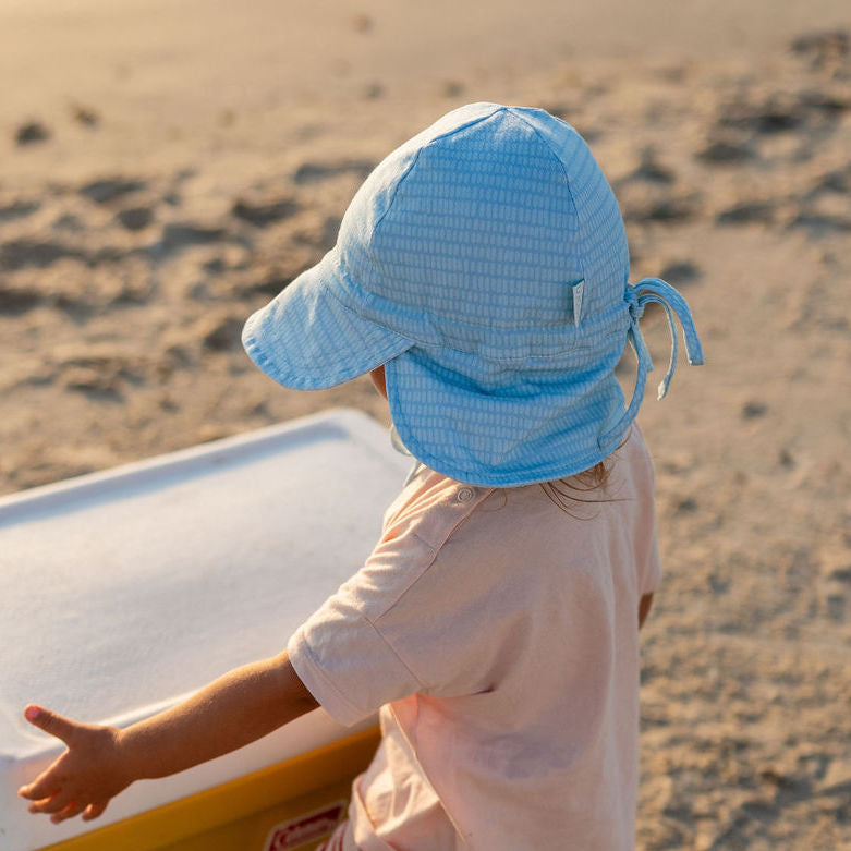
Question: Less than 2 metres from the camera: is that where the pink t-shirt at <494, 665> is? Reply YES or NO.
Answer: YES.

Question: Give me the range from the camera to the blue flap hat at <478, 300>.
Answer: Around 1.042 metres.

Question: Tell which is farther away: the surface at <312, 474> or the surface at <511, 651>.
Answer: The surface at <312, 474>.

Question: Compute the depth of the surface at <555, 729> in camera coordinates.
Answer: Around 1.138 metres.

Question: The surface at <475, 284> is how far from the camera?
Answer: Around 1.039 metres.

